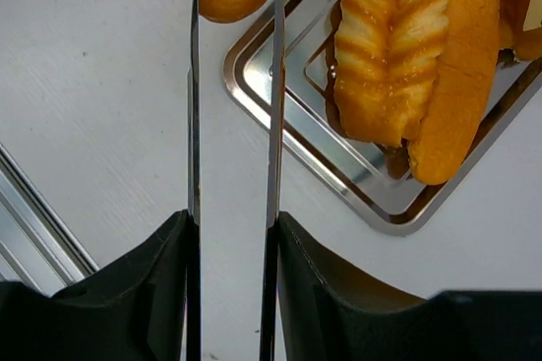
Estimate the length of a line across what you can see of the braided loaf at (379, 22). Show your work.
Physical size ≈ 9.0 cm
Edge pixels: (342, 15), (446, 35)
Apparent size = √((446 - 342)² + (35 - 15)²) = 106 px
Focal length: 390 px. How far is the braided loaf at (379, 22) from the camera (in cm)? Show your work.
Depth = focal length × physical size / apparent size = 390 × 9.0 / 106 = 33.1 cm
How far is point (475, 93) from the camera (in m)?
0.356
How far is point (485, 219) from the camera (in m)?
0.398
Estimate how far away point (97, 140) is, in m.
0.370
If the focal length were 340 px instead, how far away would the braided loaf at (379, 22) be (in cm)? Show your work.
Depth = focal length × physical size / apparent size = 340 × 9.0 / 106 = 28.9 cm
